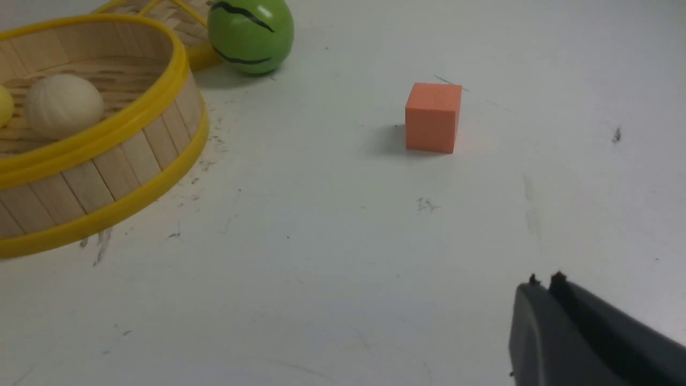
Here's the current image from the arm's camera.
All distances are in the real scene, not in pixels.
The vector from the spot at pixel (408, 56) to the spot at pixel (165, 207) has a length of 0.26 metres.
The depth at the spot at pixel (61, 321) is 0.27 metres.
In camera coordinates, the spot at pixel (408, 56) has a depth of 0.46 metres.
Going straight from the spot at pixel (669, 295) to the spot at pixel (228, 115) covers 0.33 metres.
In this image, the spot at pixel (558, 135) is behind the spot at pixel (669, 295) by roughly 0.10 metres.
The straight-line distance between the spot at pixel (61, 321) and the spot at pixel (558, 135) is 0.34 metres.
